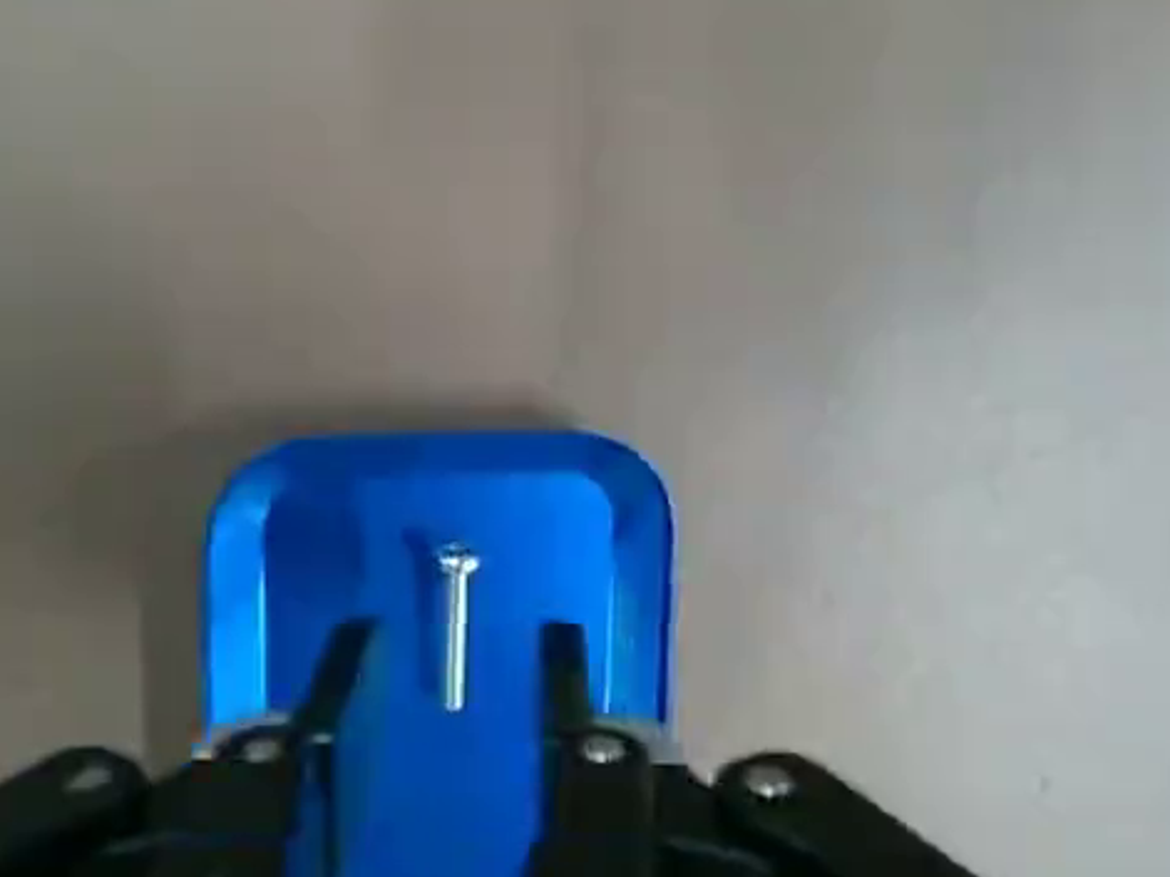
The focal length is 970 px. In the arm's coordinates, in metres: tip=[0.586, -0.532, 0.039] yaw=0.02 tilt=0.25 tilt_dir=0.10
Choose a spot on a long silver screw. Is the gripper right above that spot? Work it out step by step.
Long silver screw: at (453, 627)
Spot straight below the gripper: (442, 625)
Offset right in the image ≈ 0.002 m
Offset up in the image ≈ -0.001 m
Image right, in the arm's axes = (cos(yaw), sin(yaw)) = (cos(0.02), sin(0.02)) = (1.000, 0.020)
Image up, in the arm's axes = (-sin(yaw), cos(yaw)) = (-0.020, 1.000)
Move = offset right × image right + offset up × image up = 0.002 × (1.000, 0.020) + (-0.001) × (-0.020, 1.000) = (0.002, -0.001) m
Goal = tip + move = (0.586, -0.532) + (0.002, -0.001) = (0.588, -0.533) m
Length of the move = √(0.002² + (-0.001)²) = 0.002 m
Lined up (within 0.02 m)? 0.002 < 0.02, so yes
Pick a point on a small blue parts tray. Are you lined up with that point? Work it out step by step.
Small blue parts tray: at (433, 522)
Spot straight below the gripper: (442, 625)
Offset right in the image ≈ -0.002 m
Offset up in the image ≈ 0.019 m
Image right, in the arm's axes = (cos(yaw), sin(yaw)) = (cos(0.02), sin(0.02)) = (1.000, 0.020)
Image up, in the arm's axes = (-sin(yaw), cos(yaw)) = (-0.020, 1.000)
Move = offset right × image right + offset up × image up = -0.002 × (1.000, 0.020) + 0.019 × (-0.020, 1.000) = (-0.002, 0.019) m
Goal = tip + move = (0.586, -0.532) + (-0.002, 0.019) = (0.584, -0.513) m
Length of the move = √((-0.002)² + 0.019²) = 0.019 m
Lined up (within 0.02 m)? 0.019 < 0.02, so yes
